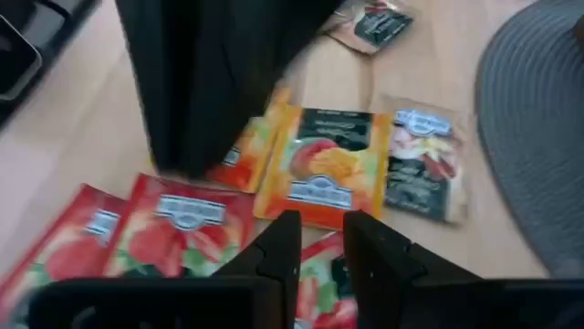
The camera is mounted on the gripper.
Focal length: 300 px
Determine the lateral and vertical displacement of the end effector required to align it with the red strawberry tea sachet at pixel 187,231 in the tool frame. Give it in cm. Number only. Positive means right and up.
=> -6.1, -2.3
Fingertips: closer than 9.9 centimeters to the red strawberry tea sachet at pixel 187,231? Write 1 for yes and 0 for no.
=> 1
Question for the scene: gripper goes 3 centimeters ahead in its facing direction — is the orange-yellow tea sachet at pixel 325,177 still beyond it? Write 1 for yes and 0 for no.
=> 1
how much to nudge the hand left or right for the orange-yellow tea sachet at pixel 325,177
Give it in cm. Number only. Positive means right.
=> 0.7
